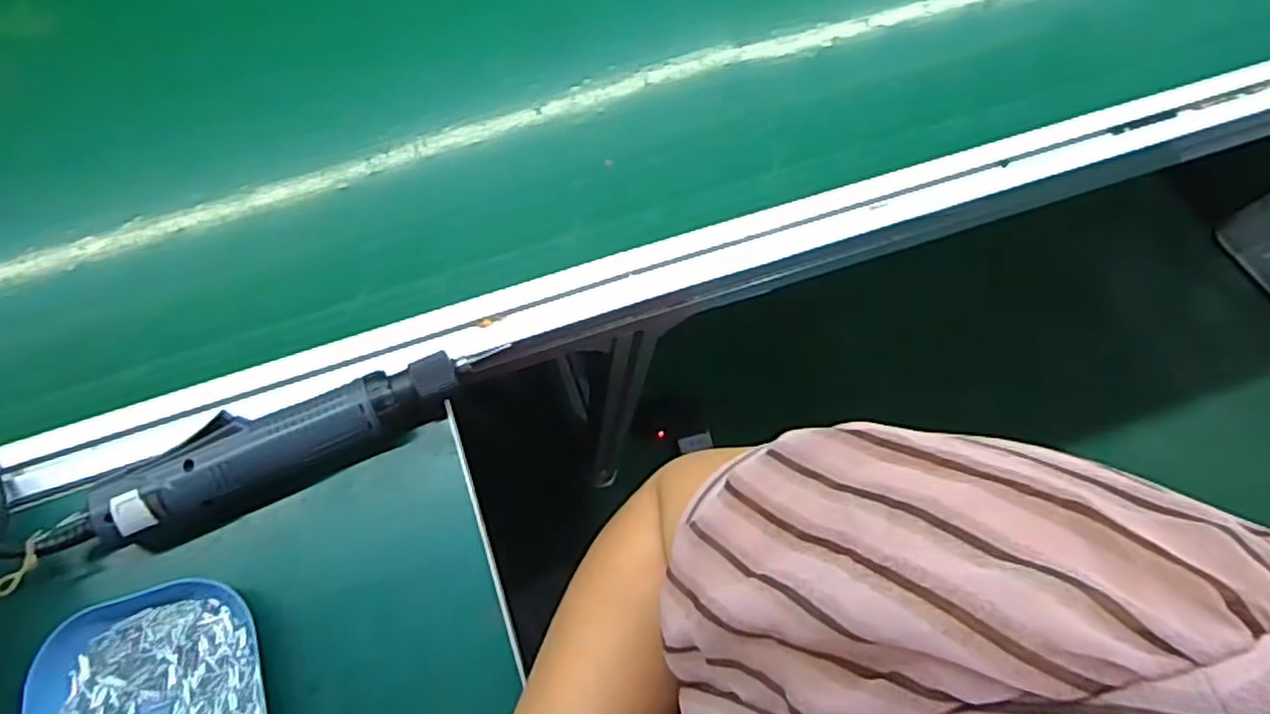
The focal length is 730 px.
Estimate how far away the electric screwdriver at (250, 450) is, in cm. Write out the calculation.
Edge pixels: (41, 555), (454, 366)
Actual size parallel to the image plane ~ 28.5 cm
Apparent size = sqrt((454 - 41)**2 + (555 - 366)**2) = 454 px
Depth = focal length * actual size / apparent size = 730 * 28.5 / 454 = 45.8 cm
